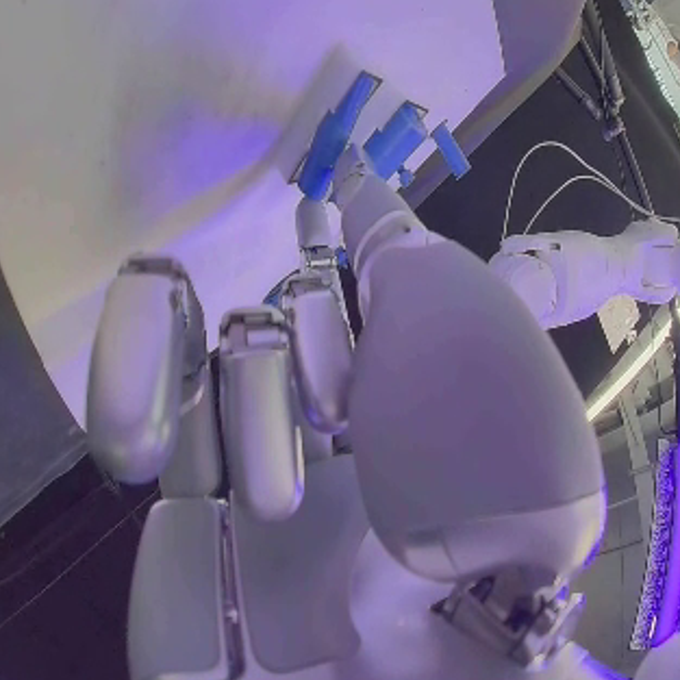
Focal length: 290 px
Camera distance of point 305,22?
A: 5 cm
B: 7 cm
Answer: B
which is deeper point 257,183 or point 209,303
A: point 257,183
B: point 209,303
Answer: B
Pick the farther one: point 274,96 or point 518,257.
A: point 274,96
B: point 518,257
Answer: B
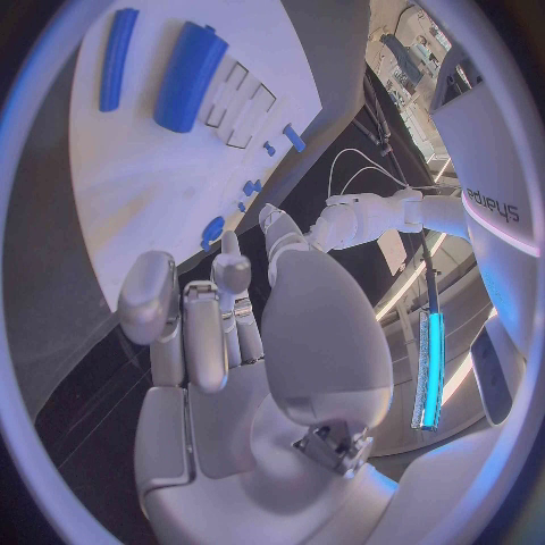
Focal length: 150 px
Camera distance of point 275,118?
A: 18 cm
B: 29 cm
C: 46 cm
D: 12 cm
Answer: A
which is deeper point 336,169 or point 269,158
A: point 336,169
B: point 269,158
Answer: A
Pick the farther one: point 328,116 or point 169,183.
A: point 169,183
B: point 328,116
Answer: B
